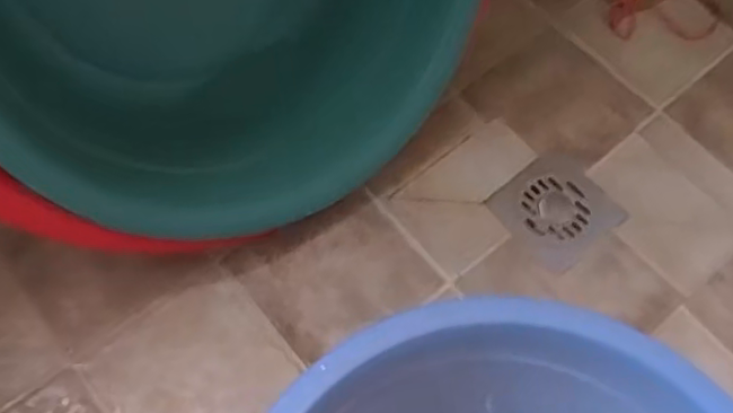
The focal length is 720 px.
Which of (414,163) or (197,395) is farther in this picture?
(414,163)

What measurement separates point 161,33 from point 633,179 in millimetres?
475

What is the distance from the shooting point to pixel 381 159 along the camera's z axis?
2.162 ft

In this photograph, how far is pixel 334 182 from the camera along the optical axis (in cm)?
64.4

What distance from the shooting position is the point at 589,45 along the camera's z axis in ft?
2.567

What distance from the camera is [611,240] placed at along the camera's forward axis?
2.226ft

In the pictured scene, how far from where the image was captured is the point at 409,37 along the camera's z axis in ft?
2.188

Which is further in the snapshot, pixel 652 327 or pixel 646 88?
pixel 646 88

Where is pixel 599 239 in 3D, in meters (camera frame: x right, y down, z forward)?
(0.220, 0.031, 0.681)

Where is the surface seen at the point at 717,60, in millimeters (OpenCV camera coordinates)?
(375, -156, 770)

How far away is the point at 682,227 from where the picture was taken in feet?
2.236

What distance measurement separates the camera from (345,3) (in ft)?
2.281

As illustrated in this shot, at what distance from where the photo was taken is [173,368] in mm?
619

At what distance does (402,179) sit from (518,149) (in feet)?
0.409

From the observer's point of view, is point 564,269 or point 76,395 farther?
point 564,269

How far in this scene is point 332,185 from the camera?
64.3 cm

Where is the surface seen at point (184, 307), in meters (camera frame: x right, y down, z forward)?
(-0.161, 0.089, 0.637)

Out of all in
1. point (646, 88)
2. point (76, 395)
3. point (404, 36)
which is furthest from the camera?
point (646, 88)

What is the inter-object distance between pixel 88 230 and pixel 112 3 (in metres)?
0.232

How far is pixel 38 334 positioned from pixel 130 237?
145mm

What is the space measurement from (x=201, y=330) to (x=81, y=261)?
0.410 ft

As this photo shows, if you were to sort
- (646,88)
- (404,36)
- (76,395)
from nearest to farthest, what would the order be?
(76,395), (404,36), (646,88)

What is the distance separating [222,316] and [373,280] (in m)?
0.137
